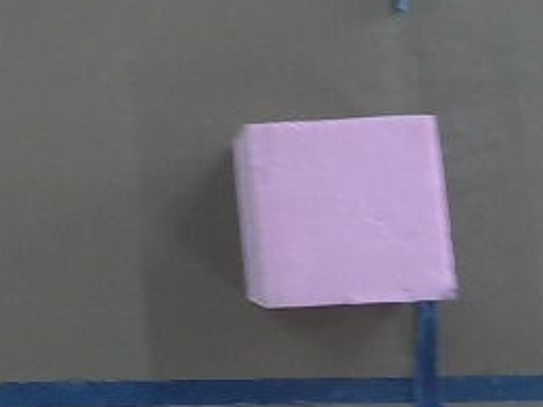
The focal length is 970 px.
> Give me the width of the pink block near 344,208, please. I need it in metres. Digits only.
0.067
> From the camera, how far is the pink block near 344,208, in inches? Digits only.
12.6
